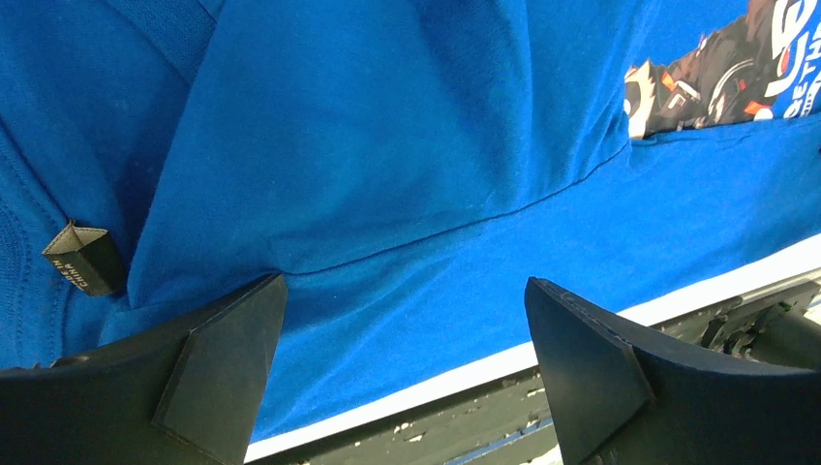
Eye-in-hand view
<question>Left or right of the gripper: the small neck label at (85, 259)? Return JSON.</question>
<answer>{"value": "left"}</answer>
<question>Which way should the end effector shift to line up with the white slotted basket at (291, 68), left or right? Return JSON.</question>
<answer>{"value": null}</answer>
